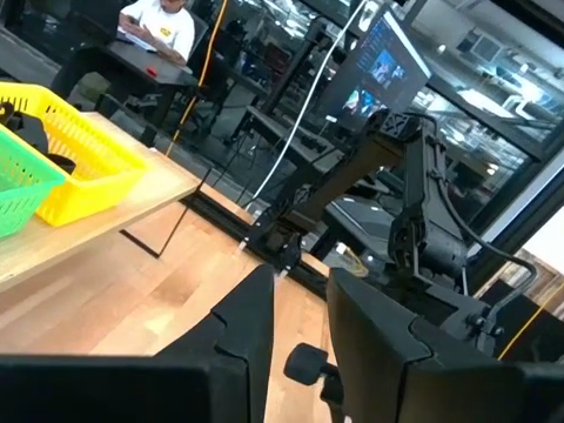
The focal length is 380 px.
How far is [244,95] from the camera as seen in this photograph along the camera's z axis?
323.8 cm

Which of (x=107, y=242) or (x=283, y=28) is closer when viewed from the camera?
(x=107, y=242)

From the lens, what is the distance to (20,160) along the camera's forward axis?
0.283m

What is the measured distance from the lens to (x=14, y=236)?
279 millimetres

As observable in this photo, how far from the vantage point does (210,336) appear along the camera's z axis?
65 mm

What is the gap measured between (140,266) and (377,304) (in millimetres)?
562

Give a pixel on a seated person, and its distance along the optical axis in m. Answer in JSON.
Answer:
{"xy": [160, 24], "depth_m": 2.329}

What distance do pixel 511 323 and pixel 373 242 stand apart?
2628 mm

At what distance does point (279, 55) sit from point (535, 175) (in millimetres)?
2290

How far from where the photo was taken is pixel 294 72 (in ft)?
5.060

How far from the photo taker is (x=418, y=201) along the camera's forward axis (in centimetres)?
44.5

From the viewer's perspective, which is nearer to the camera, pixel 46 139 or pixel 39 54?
pixel 46 139

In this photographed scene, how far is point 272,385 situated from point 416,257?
0.290 m

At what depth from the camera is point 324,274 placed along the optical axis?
925mm

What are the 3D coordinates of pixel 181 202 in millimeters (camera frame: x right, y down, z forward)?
(-225, -20, 841)

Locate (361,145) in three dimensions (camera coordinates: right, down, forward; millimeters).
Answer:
(127, -107, 622)

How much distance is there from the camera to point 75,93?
2499 millimetres

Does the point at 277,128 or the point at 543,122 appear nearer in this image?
the point at 277,128
